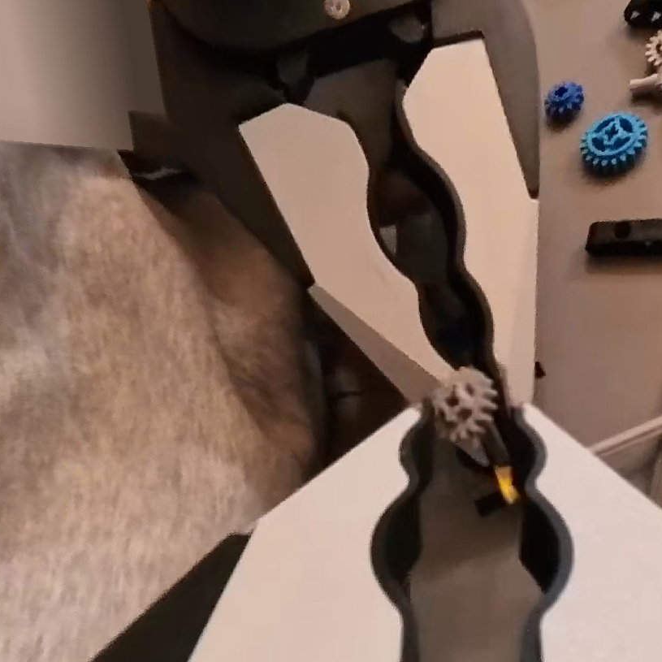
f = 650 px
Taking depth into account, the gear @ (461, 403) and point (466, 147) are 6.4 cm apart.
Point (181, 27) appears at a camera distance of 18.2 cm.
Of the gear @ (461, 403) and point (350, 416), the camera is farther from point (350, 416).
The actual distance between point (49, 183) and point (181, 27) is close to 9.0 cm.
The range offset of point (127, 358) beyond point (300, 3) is 5.3 cm.
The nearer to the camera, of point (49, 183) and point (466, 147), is point (466, 147).
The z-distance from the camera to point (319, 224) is 17.2 cm.
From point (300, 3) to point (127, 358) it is 11.5 cm.
